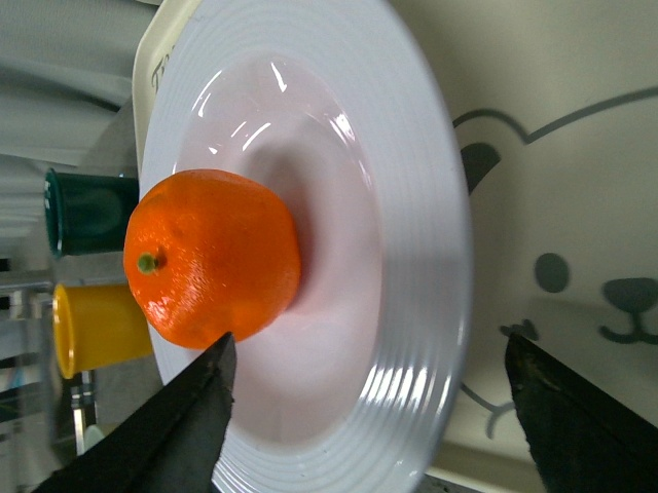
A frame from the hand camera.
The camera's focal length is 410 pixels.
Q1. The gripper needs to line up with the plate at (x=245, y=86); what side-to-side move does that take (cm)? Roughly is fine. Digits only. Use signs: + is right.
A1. -5

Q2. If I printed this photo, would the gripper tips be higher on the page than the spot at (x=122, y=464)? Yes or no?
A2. yes

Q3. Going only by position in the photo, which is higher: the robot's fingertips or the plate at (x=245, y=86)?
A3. the plate at (x=245, y=86)

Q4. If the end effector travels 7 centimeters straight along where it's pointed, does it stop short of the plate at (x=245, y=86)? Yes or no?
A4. yes

